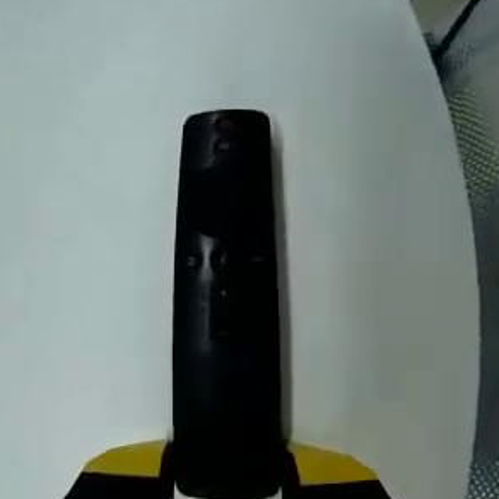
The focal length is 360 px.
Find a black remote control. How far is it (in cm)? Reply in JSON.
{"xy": [228, 431], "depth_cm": 10.4}
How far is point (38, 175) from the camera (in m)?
0.16
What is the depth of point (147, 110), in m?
0.16
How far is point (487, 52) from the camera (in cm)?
14.1
